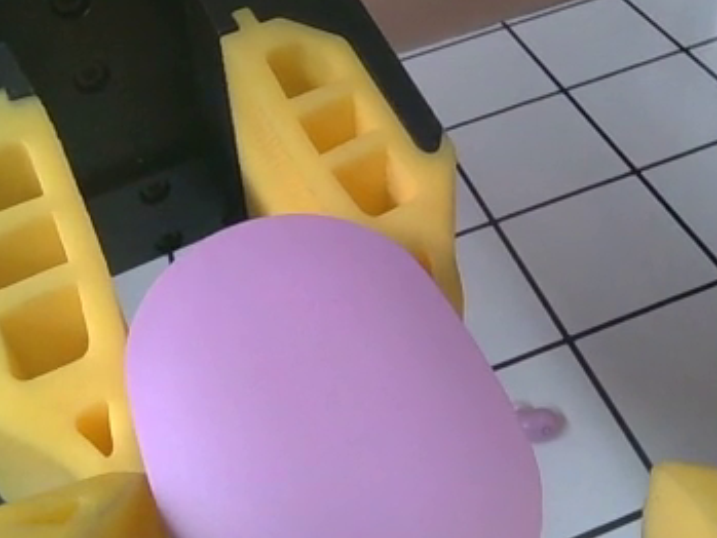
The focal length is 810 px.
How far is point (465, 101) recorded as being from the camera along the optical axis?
594mm

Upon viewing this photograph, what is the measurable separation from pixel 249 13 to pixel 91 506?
82 mm

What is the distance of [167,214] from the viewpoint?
6.61 inches

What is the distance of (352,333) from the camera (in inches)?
3.70

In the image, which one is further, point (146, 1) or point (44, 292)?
point (146, 1)

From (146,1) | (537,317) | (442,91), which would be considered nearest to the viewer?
(146,1)

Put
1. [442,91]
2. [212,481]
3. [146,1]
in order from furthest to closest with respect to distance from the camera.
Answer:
1. [442,91]
2. [146,1]
3. [212,481]

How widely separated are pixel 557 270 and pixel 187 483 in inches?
16.22

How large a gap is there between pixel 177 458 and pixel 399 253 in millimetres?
37

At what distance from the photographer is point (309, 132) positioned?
0.413 feet

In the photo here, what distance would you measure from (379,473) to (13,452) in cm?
4.7

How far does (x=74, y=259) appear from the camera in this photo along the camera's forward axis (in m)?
0.109

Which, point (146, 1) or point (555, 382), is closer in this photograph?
point (146, 1)

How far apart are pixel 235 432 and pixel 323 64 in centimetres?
6.7

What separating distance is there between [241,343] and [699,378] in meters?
0.372

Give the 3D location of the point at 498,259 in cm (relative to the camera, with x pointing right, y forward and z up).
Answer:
(8.4, 48.6, 0.6)

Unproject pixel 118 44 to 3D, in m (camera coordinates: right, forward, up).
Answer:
(-0.043, 0.145, 0.041)

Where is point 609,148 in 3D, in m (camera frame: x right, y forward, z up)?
(0.168, 0.534, 0.080)

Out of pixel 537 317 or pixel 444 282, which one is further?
pixel 537 317

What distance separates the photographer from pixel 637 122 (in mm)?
546

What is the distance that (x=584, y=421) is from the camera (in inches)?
16.03

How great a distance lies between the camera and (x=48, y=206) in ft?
0.366

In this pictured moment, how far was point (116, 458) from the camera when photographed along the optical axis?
0.099 metres
